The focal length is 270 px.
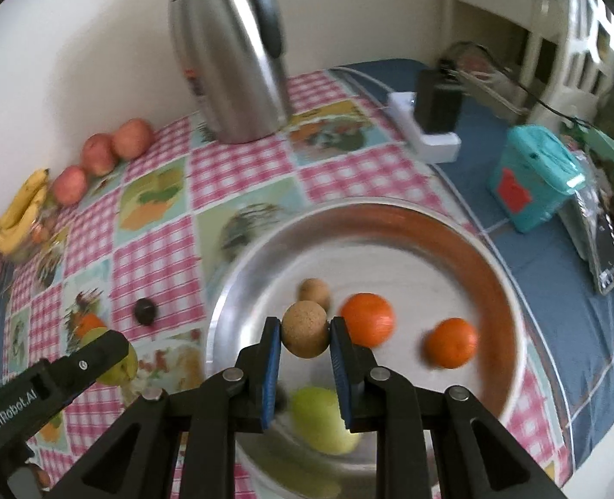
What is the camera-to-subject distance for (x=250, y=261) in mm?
199

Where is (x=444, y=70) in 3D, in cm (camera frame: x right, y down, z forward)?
(13.6, -17.7, 18.8)

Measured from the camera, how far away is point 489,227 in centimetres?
21.7

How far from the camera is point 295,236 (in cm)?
21.2

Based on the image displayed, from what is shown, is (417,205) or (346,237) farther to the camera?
(346,237)

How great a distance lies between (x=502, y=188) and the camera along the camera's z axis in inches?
8.33

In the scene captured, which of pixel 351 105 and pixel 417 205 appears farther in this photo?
pixel 351 105

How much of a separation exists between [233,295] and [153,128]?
15.67 inches

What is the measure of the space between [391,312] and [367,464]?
11.6cm

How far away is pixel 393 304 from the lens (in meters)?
0.198

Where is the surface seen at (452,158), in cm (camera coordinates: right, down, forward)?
(16.7, -10.5, 25.8)

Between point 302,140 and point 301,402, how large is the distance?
0.914 ft

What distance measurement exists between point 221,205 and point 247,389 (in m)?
0.230

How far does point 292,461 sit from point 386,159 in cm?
29.6

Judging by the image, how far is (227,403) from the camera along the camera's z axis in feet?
0.202

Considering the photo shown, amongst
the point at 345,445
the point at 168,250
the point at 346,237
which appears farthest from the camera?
the point at 168,250

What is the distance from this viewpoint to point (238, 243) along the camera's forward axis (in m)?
0.244

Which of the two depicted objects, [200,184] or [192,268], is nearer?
[192,268]

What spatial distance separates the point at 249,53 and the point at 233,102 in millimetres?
65

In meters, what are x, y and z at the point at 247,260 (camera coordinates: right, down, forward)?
(-0.045, 0.008, 0.198)

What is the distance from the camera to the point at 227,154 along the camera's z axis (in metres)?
0.314

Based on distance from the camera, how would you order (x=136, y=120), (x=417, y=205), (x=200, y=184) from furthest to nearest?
(x=136, y=120), (x=200, y=184), (x=417, y=205)

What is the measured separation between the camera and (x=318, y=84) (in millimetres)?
377
